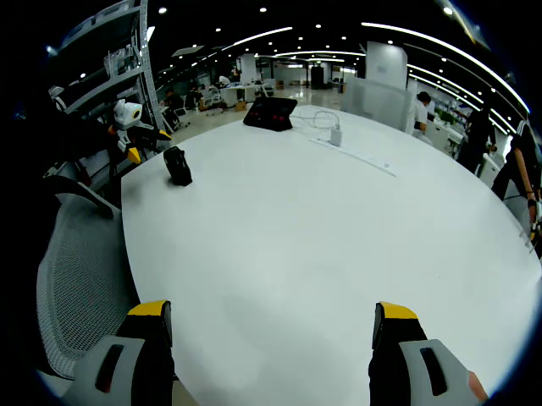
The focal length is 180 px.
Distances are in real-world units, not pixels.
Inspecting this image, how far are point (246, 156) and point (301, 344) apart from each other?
434mm

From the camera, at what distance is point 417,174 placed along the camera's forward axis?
0.385 metres

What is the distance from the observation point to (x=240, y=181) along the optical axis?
37.6cm

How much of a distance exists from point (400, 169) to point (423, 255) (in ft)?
0.940

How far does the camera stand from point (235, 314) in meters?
0.189

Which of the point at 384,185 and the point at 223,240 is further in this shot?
the point at 384,185

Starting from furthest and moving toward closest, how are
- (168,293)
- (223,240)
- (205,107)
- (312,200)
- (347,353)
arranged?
(205,107), (312,200), (223,240), (168,293), (347,353)

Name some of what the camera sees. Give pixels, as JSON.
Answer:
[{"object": "chair", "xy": [77, 263]}]

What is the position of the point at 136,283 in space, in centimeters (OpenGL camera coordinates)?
(-22.1, -11.1, -21.4)

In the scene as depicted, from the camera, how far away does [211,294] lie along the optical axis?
20.7 centimetres

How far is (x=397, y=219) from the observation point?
0.907 ft

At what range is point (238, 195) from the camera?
0.343 meters

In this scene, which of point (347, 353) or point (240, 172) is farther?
point (240, 172)

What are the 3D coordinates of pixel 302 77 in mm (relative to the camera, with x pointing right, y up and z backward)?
(957, 4457, -4475)

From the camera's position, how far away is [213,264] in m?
0.240

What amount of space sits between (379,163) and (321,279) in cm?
38.0

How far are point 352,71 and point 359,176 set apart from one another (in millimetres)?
5707

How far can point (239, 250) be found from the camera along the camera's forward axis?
254 mm
